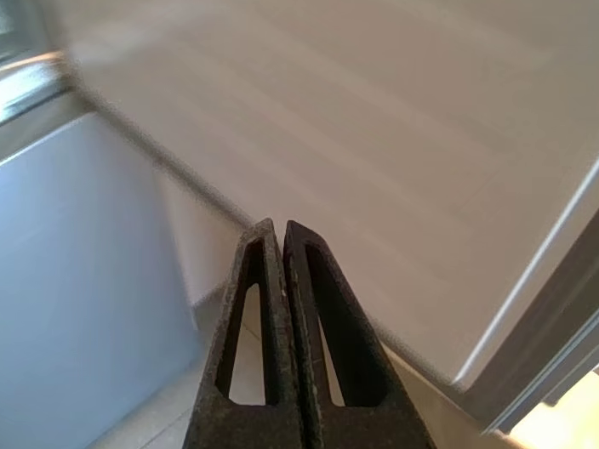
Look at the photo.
Between the point at column 105, row 372 and the point at column 495, row 329, what's closest to the camera? point at column 495, row 329
Between the point at column 57, row 213 and the point at column 574, row 343, what's closest to the camera? point at column 574, row 343
Between the point at column 497, row 278 and the point at column 176, row 348, what's closest to the camera? point at column 497, row 278
